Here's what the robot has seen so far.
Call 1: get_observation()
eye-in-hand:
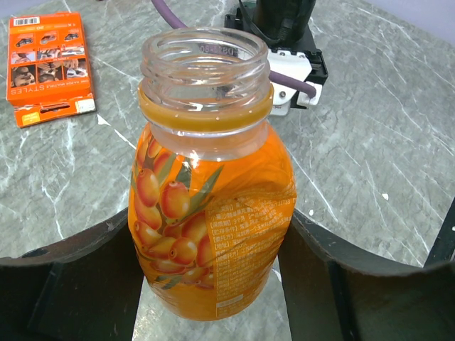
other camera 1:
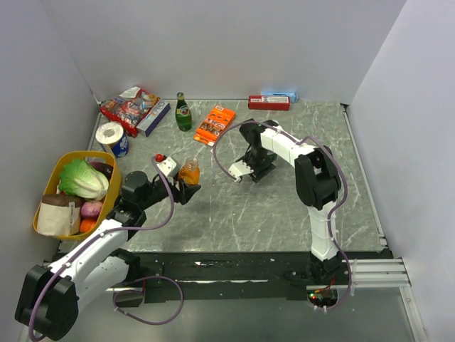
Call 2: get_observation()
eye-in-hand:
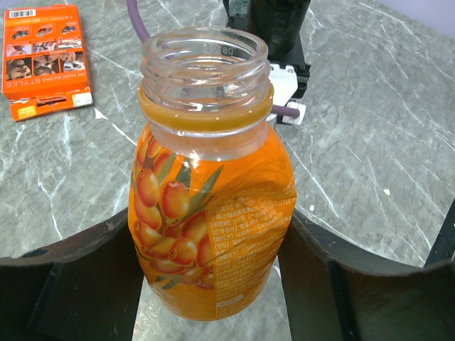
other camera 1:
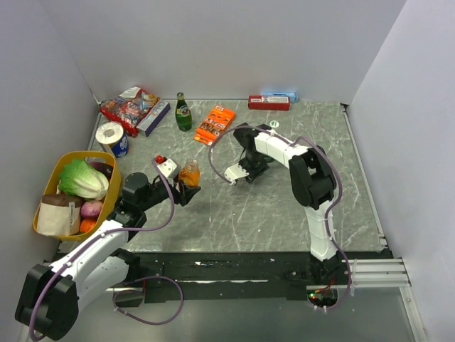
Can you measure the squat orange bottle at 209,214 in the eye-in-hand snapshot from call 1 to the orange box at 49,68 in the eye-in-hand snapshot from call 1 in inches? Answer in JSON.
{"answer_in": 16.0}
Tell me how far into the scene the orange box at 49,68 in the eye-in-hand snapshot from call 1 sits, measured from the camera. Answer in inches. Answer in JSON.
{"answer_in": 14.8}
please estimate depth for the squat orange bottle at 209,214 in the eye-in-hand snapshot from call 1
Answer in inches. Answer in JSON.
{"answer_in": 3.3}
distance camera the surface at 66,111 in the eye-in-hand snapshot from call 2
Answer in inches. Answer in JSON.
{"answer_in": 14.2}
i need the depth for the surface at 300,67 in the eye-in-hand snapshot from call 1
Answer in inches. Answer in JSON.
{"answer_in": 10.0}
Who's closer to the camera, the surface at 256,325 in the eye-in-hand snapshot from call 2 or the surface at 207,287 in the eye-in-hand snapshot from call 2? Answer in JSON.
{"answer": "surface at 207,287 in the eye-in-hand snapshot from call 2"}
